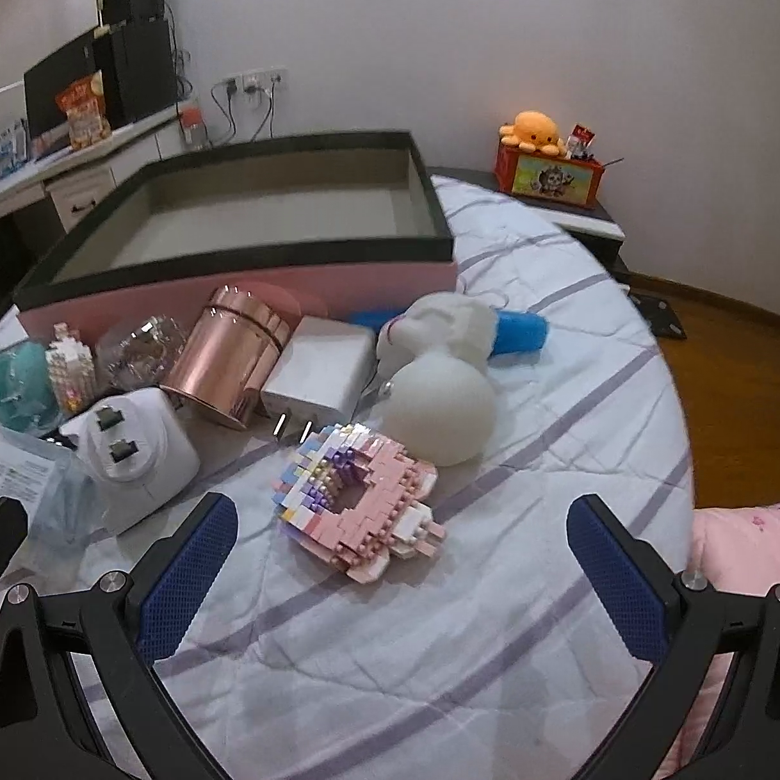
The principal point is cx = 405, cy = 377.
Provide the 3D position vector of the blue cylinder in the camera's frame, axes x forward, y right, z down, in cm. [19.6, 6.1, -2.9]
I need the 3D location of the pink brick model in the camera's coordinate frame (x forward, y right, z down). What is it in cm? [13.0, -1.3, 4.0]
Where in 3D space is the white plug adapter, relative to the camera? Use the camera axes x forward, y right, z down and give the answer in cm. [11.3, -9.3, 2.3]
